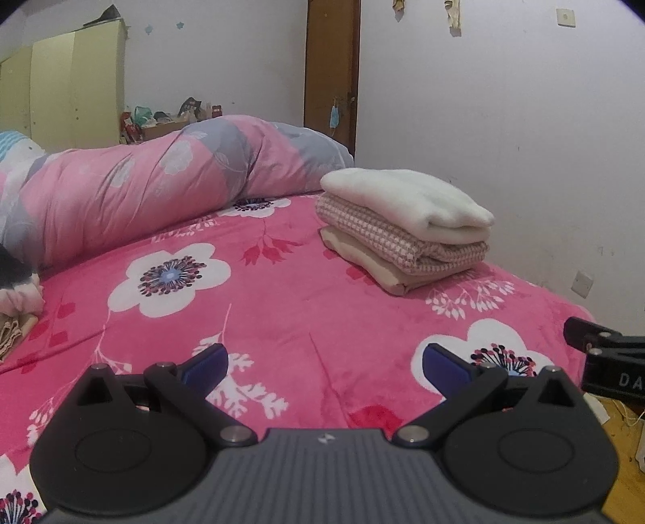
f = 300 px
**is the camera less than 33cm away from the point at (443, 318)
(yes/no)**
no

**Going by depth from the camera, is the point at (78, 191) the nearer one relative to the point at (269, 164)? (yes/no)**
yes

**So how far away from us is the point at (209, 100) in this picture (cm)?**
about 199.8cm

